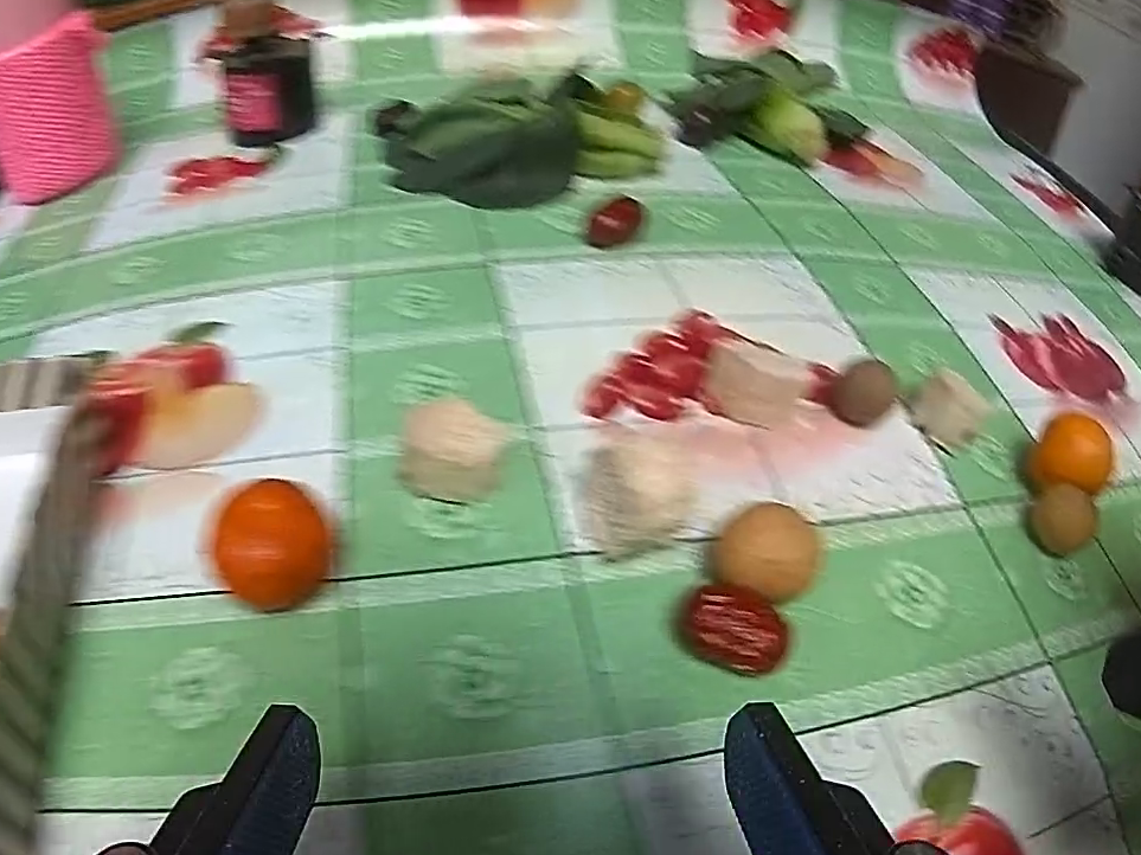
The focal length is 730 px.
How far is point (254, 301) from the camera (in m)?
0.260
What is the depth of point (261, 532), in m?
0.164
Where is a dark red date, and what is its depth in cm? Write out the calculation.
Pixel: (730, 627)
Endpoints: (720, 665), (749, 589)
Size in pixels = √((749 - 720)² + (665 - 589)²) = 81 px
Physical size ≈ 1.9 cm
Depth = focal length × physical size / size in pixels = 730 × 1.9 / 81 = 17.1 cm
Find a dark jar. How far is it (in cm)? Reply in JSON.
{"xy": [269, 103], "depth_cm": 33.9}
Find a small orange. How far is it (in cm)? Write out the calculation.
Pixel: (269, 541)
Endpoints: (233, 491), (308, 596)
Size in pixels = √((308 - 233)² + (596 - 491)²) = 129 px
Physical size ≈ 3.1 cm
Depth = focal length × physical size / size in pixels = 730 × 3.1 / 129 = 17.5 cm
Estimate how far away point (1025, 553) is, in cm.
19.8
